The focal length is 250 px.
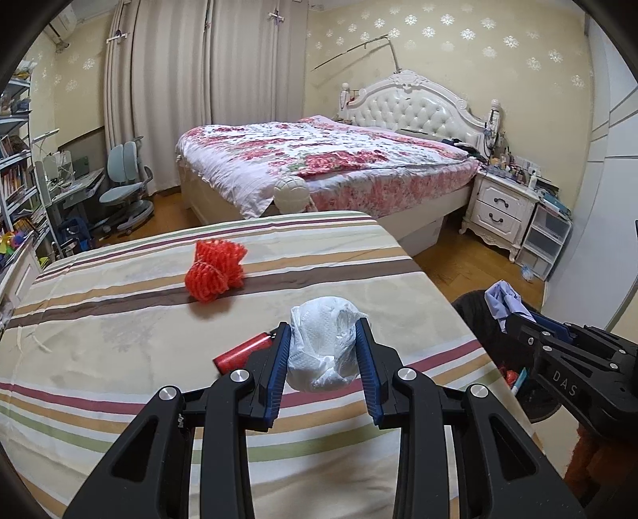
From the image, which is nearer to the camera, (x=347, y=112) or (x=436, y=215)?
(x=436, y=215)

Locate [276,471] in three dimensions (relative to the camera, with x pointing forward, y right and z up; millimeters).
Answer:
(121, -31, -137)

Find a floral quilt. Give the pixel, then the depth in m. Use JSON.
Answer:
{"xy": [319, 159], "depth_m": 0.750}

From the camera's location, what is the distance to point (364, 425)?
6.01 inches

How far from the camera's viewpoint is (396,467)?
12.3 centimetres

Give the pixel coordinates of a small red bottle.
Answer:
(243, 351)

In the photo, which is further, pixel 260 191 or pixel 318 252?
pixel 260 191

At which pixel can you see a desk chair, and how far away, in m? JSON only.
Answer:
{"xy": [127, 187], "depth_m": 1.590}

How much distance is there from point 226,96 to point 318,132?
57.46 inches

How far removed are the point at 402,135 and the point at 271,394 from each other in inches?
81.27

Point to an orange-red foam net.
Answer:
(215, 272)

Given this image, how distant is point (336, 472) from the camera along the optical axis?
0.122 m

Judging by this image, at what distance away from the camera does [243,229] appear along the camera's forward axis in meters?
0.384

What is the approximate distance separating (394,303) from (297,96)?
334.5 centimetres

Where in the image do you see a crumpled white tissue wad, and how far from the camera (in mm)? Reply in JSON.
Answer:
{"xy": [323, 347], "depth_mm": 106}

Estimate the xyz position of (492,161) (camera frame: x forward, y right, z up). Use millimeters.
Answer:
(1524, 1412, 889)

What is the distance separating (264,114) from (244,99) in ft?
1.121

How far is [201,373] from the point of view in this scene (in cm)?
17.9

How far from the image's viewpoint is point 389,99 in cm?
204.8

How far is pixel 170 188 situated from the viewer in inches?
90.10

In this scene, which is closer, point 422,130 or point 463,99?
point 463,99

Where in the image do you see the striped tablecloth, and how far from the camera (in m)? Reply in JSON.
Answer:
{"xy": [119, 319], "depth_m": 0.212}

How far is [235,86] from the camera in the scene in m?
2.093
